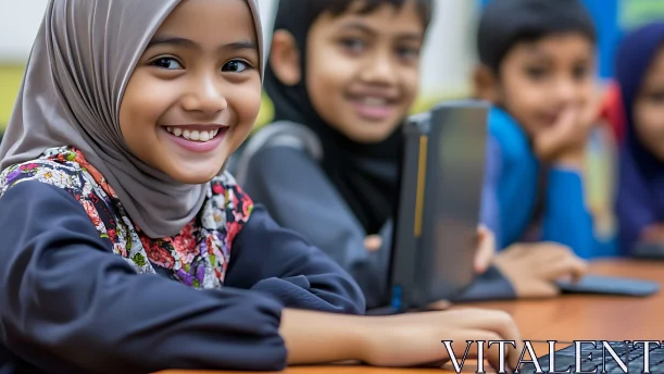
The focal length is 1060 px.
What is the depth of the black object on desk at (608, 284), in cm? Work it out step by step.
Edge pixels: (558, 282), (659, 288)
Actual size: about 15.5 cm
Apparent size = sqrt((659 - 558)^2 + (288 - 282)^2) = 101 px
Depth = focal length * actual size / apparent size = 1060 * 15.5 / 101 = 162.7 cm
